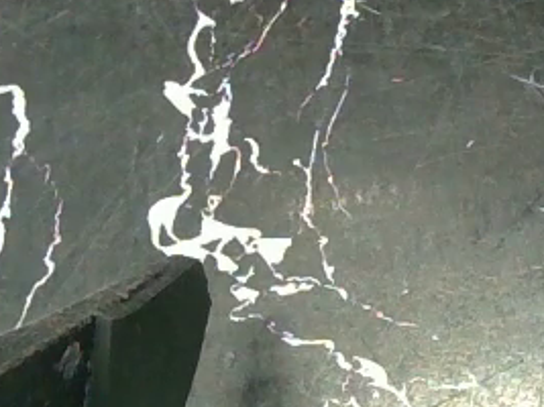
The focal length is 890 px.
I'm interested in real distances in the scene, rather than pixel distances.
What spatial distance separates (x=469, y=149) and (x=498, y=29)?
0.099 ft

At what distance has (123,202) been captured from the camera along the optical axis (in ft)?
0.652

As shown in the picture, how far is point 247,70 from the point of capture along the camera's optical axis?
203 millimetres

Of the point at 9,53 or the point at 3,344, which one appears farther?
the point at 9,53

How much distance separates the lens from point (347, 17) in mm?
202

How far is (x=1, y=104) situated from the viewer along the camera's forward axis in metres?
0.216

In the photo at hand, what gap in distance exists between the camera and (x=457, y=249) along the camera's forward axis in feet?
0.573

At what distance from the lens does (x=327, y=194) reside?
0.187m

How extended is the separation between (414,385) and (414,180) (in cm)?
4.2

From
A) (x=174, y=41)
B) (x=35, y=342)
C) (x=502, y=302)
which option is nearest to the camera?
(x=35, y=342)

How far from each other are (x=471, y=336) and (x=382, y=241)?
0.089 ft

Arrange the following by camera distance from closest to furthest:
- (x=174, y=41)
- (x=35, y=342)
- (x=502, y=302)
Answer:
(x=35, y=342) → (x=502, y=302) → (x=174, y=41)

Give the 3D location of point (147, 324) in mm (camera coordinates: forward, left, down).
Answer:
(133, 16, 17)

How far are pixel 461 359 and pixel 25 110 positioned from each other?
0.112 m

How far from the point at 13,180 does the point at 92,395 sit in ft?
0.333

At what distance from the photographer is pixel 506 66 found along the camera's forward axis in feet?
0.613

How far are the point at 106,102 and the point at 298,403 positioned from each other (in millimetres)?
81

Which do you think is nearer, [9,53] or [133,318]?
[133,318]

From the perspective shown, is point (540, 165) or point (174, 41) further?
point (174, 41)

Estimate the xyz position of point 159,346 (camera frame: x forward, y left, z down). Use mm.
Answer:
(138, 15, 21)

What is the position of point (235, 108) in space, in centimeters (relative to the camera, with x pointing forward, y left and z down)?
(20.0, 0.7, -2.1)

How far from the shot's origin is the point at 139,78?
210 mm

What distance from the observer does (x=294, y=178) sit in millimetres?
190
